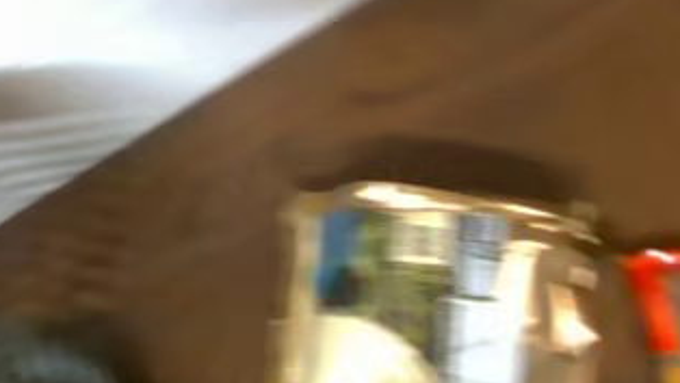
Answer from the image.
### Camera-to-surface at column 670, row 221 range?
47.5 cm.

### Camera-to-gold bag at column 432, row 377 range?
42.2 cm.

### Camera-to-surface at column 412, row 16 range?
57.3 cm.

